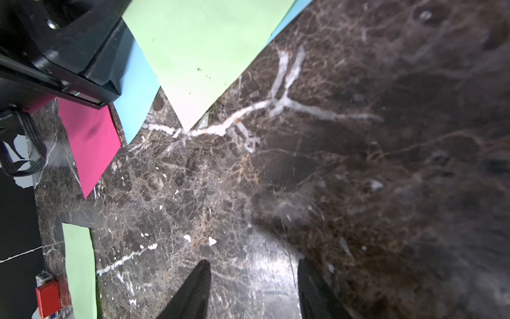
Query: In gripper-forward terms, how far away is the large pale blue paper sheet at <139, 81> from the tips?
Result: 119 millimetres.
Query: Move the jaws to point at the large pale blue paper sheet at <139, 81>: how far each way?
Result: Left by 108 millimetres, up by 77 millimetres.
